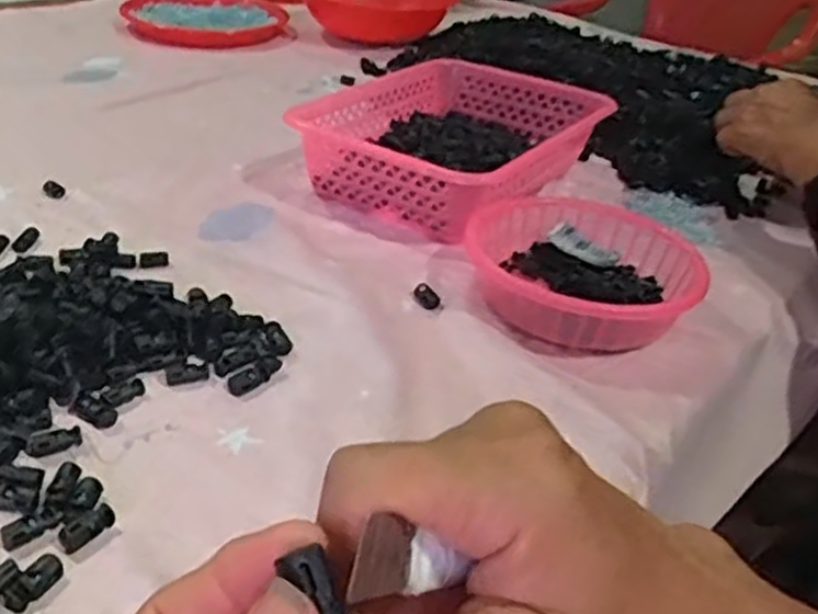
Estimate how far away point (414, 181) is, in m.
0.77
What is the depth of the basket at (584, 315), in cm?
62.1
